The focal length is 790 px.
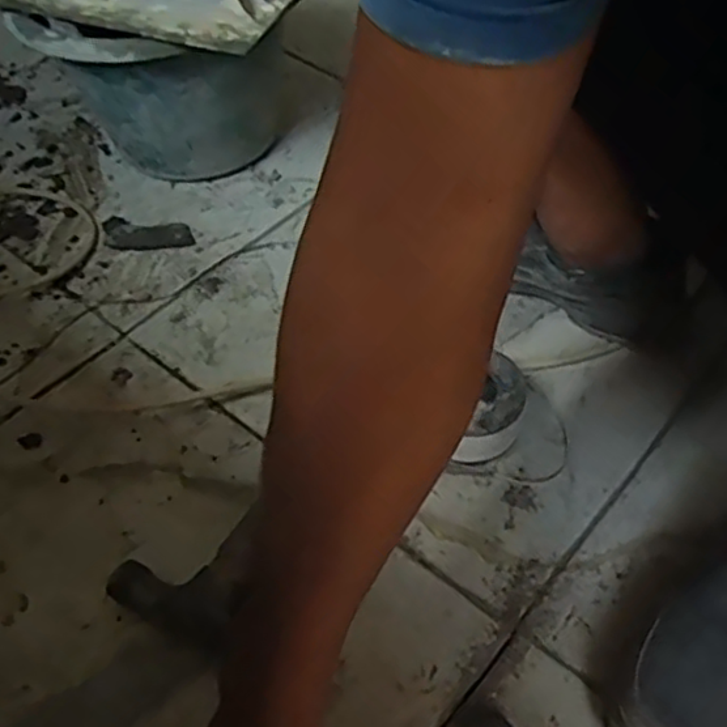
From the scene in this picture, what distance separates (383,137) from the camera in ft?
0.976

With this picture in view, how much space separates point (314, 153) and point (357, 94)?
0.558 meters

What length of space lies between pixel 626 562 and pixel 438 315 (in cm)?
30.7

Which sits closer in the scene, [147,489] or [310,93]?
[147,489]

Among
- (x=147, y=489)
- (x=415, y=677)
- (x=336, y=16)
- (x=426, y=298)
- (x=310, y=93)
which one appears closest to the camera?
(x=426, y=298)

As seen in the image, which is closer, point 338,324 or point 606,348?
point 338,324

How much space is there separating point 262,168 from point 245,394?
29.1 cm

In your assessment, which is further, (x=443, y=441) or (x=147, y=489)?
(x=147, y=489)

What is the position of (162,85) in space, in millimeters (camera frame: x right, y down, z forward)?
(-169, -237, 711)

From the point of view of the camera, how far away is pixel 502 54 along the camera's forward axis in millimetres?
258

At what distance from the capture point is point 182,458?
608 millimetres

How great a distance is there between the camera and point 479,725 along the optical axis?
0.466m

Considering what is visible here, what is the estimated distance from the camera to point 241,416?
2.068 ft

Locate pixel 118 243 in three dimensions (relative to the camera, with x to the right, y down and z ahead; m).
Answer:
(-0.221, -0.108, 0.753)

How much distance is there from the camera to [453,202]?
11.73 inches

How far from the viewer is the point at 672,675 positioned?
0.423m

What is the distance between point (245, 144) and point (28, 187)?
218 millimetres

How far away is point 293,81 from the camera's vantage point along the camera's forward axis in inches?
33.80

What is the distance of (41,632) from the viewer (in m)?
0.525

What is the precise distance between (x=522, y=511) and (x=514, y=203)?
1.027 ft

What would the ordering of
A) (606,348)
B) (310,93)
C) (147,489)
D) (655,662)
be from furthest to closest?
1. (310,93)
2. (606,348)
3. (147,489)
4. (655,662)

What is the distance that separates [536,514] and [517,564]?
1.69 inches

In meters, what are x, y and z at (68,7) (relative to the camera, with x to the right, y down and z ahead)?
(-0.237, -0.289, 0.684)
